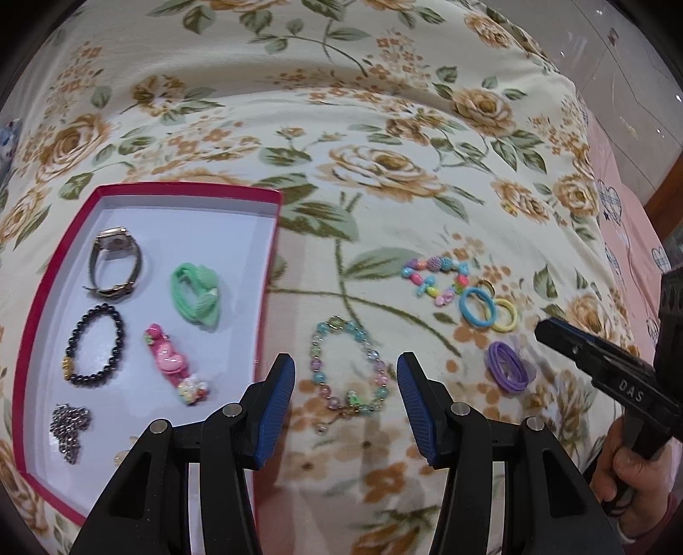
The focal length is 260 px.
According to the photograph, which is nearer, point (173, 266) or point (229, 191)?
point (173, 266)

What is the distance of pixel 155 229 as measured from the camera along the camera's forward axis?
7.42 inches

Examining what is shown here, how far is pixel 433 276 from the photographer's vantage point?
229 mm

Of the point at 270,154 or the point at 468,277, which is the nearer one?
the point at 468,277

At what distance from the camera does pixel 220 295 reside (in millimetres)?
179

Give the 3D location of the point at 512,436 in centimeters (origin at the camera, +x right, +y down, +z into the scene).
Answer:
(5.4, 4.7, 6.3)

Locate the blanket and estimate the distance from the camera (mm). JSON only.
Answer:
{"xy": [384, 127], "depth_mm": 370}

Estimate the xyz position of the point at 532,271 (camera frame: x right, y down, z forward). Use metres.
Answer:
(0.241, -0.027, 0.277)

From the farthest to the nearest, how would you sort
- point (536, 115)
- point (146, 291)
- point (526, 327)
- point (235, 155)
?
point (536, 115) > point (235, 155) > point (526, 327) > point (146, 291)

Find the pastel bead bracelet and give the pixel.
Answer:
(348, 368)

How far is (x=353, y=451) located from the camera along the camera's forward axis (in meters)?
0.14

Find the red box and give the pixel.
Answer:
[269,238]

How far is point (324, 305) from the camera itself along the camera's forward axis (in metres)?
0.20

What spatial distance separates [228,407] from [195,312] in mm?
109

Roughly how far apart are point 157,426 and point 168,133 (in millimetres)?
408

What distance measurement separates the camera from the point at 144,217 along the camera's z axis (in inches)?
7.50

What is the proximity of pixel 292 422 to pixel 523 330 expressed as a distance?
0.756 feet

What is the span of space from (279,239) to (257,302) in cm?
6.8

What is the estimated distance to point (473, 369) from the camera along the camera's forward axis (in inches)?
7.45

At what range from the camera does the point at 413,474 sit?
0.14 m
